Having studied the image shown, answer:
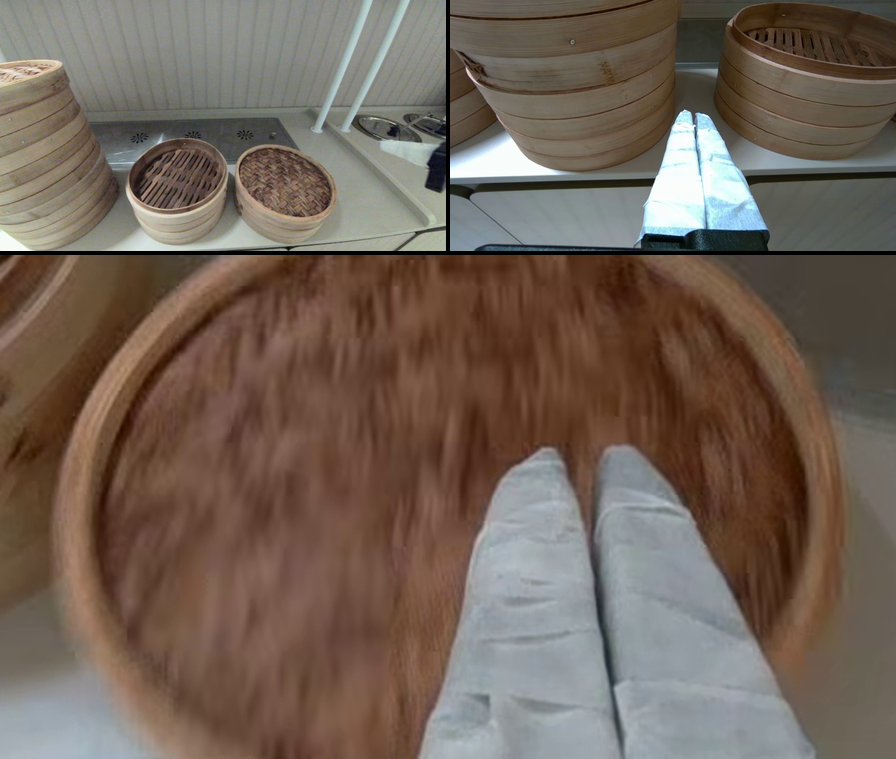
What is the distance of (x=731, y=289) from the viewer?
41.7cm

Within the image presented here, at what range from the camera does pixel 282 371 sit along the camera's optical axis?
419 millimetres

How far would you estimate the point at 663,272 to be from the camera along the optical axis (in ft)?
1.413

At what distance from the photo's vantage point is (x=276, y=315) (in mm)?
435

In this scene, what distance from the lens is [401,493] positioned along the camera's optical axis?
379 millimetres

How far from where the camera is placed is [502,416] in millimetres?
396

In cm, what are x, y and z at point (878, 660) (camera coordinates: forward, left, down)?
(44.5, -18.7, 6.6)

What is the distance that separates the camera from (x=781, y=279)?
56.5 centimetres

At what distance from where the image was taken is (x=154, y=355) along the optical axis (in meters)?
0.427

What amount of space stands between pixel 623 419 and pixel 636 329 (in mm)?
47

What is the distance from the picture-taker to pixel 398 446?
1.284ft

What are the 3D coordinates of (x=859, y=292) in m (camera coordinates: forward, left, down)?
(0.555, -0.222, -0.115)

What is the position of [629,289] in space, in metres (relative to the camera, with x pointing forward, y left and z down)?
(0.428, -0.075, -0.089)
